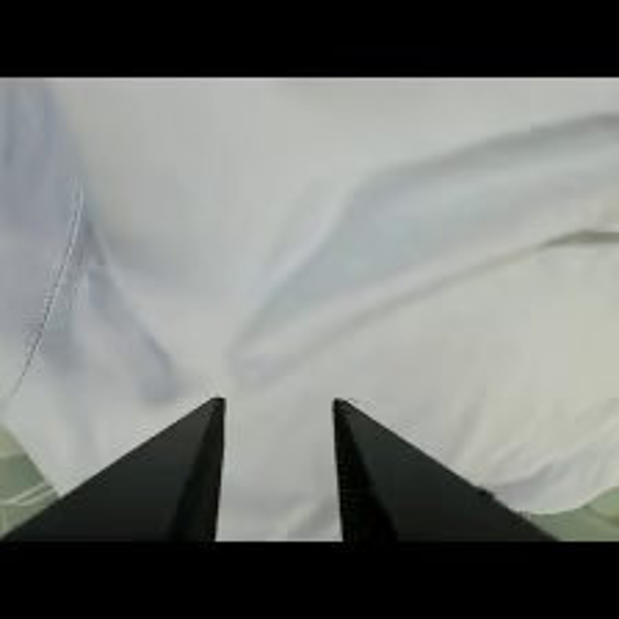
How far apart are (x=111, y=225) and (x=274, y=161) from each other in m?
0.058

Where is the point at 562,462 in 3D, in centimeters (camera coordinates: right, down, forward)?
(16.9, 8.8, 41.0)

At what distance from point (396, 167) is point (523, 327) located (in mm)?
128

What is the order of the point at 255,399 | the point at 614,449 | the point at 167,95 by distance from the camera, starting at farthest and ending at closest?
the point at 614,449 > the point at 255,399 > the point at 167,95

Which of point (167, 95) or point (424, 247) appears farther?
point (424, 247)

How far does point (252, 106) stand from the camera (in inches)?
8.31

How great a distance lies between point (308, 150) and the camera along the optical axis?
0.749 feet

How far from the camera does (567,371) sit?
366mm

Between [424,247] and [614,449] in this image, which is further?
[614,449]

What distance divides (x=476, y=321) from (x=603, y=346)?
0.106 m

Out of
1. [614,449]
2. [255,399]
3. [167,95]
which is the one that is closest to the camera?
[167,95]

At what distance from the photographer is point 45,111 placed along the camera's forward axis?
7.27 inches

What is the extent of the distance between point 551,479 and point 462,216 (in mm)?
218

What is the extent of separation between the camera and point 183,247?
0.224 metres

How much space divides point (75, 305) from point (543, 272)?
217 millimetres

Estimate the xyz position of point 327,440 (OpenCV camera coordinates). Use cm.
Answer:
(1.8, 5.5, 30.4)

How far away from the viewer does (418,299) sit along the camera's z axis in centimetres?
28.8

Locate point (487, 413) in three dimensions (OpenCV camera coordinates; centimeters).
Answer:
(10.5, 4.9, 35.1)

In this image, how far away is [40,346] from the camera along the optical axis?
0.217 m

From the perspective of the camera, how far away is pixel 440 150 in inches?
10.04

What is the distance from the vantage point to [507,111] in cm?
26.1

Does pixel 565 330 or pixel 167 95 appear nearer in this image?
pixel 167 95

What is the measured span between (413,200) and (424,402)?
0.355 ft
